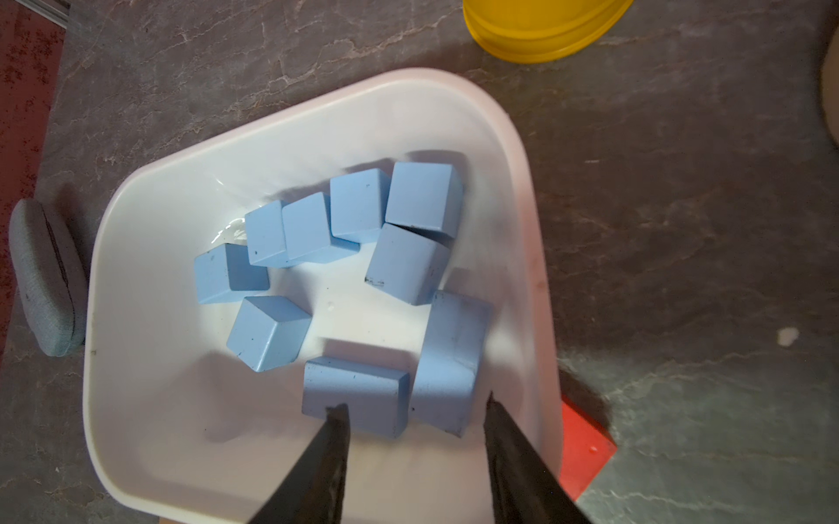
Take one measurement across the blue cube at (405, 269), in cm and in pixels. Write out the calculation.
True span ≈ 3.0 cm
Endpoints: (395, 297), (419, 235)
Span in pixels = √((419 - 395)² + (297 - 235)²) = 66 px
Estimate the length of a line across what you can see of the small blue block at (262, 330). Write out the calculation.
True span ≈ 4.0 cm
Endpoints: (235, 319), (300, 346)
Span in pixels = √((300 - 235)² + (346 - 319)²) = 70 px
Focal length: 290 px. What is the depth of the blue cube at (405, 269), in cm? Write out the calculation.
Distance = focal length · true span / span in pixels = 290 · 3.0 / 66 = 13.2 cm
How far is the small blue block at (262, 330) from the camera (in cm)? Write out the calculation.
Distance = focal length · true span / span in pixels = 290 · 4.0 / 70 = 16.6 cm
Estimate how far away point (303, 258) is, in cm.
16.8
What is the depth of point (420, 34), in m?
0.19
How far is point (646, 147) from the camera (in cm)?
13.7
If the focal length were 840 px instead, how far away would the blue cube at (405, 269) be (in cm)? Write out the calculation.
Distance = focal length · true span / span in pixels = 840 · 3.0 / 66 = 38.2 cm
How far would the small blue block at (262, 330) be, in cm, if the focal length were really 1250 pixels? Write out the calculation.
Distance = focal length · true span / span in pixels = 1250 · 4.0 / 70 = 71.4 cm
